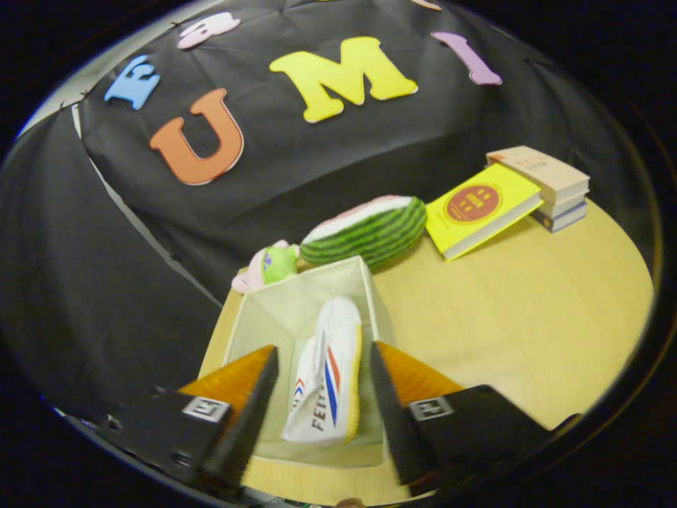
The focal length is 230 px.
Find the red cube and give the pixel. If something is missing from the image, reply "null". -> null
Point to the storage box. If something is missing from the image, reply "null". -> <261, 318>
